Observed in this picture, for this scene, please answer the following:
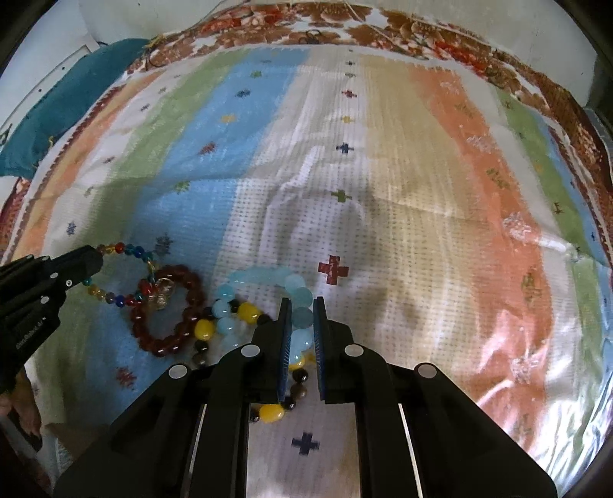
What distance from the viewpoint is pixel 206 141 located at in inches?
8.81

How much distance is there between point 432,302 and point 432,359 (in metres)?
0.039

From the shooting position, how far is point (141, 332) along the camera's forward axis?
0.141m

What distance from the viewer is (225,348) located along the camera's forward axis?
0.137 metres

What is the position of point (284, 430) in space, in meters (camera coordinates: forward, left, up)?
(0.112, 0.013, -0.109)

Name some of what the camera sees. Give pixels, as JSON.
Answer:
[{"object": "dark red bracelet", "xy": [168, 310]}, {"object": "pale blue bracelet", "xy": [303, 320]}]

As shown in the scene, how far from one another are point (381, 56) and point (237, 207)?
0.432 metres

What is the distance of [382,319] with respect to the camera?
5.46 inches

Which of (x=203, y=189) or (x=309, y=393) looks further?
(x=203, y=189)

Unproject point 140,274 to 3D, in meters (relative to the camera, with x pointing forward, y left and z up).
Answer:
(0.164, 0.141, -0.020)

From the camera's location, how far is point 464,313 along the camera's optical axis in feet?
0.453

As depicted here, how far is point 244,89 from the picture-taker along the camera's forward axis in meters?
0.268

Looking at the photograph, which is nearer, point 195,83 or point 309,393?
point 309,393

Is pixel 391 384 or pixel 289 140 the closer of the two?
pixel 391 384

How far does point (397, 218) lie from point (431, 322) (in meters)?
0.080

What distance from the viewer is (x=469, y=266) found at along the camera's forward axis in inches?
5.95

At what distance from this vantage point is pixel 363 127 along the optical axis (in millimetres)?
217

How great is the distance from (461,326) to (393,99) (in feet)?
0.901
